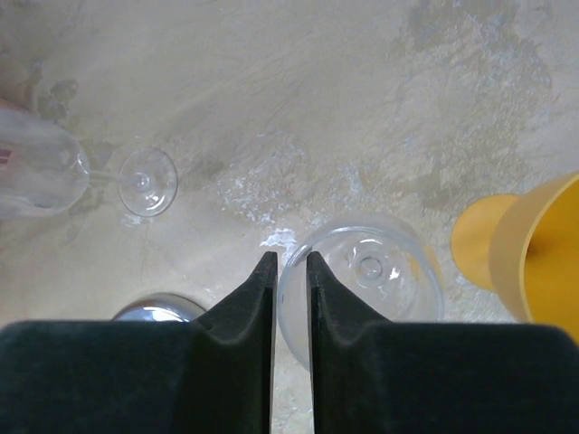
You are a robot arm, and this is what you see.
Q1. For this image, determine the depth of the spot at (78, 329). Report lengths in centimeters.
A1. Roughly 3.5 cm.

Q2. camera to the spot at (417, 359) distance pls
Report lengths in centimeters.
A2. Approximately 3.3 cm.

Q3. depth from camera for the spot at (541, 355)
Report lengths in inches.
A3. 1.3 in, roughly.

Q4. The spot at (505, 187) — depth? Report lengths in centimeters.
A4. Depth: 26.8 cm.

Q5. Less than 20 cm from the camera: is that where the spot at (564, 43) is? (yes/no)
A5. no

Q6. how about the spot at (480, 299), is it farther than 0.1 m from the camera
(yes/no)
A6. yes

